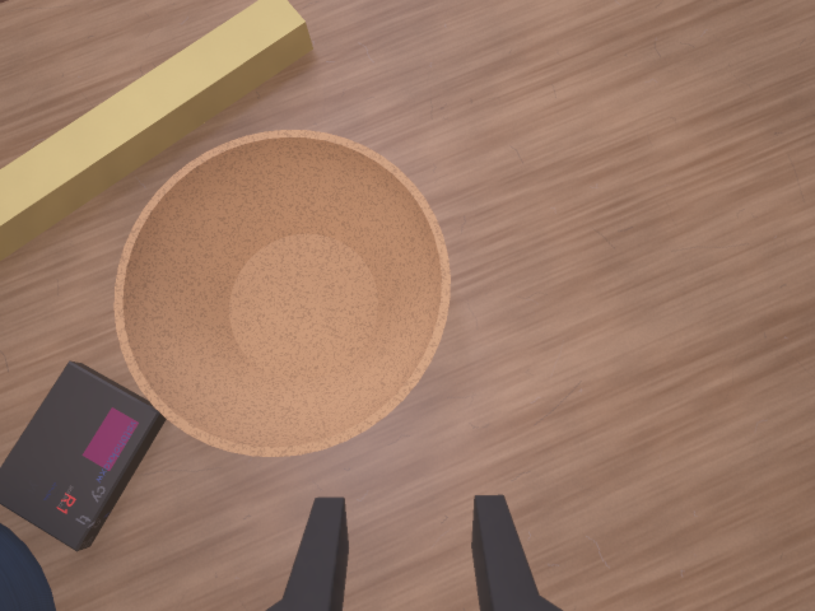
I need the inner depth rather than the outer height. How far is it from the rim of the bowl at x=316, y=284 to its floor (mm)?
33 mm

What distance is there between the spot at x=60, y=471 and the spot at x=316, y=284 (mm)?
113 mm

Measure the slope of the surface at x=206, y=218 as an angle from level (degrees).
53°

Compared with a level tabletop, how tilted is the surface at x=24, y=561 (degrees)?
90°

